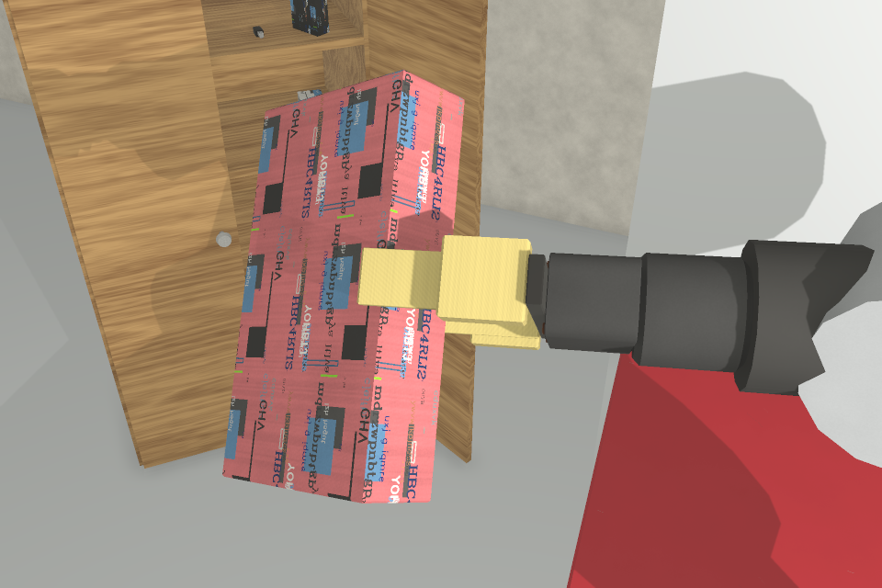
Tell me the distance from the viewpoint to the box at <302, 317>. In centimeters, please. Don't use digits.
thirty-eight centimetres
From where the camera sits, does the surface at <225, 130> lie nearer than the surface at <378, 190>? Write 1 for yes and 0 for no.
0
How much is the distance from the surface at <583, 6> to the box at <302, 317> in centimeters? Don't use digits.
two hundred five centimetres
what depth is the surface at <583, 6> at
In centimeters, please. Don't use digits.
two hundred twenty-four centimetres
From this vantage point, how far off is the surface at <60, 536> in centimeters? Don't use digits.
one hundred seventy centimetres
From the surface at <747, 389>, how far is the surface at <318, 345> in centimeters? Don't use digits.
eighteen centimetres
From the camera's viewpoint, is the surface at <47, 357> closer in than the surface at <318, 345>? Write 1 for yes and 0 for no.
0
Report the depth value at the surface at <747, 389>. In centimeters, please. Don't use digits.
thirty-five centimetres
